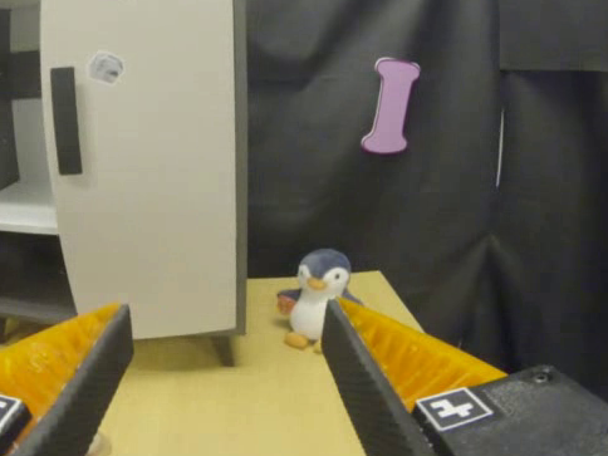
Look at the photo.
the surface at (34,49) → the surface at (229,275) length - 65.6 centimetres
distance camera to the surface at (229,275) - 64.3 centimetres
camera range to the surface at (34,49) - 61.2 centimetres
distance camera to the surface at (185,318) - 65.0 centimetres
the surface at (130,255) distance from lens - 55.4 centimetres
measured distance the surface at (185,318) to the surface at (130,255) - 17.0 centimetres
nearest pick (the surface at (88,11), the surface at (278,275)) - the surface at (88,11)
